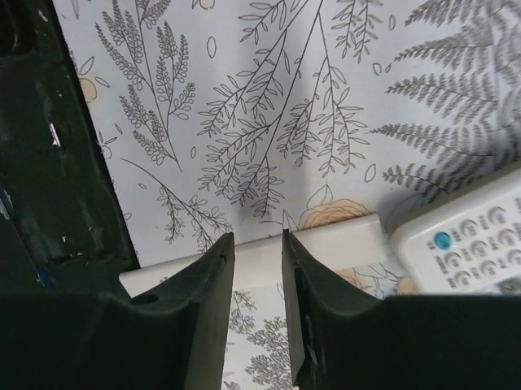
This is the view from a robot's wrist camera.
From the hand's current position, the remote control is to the right.
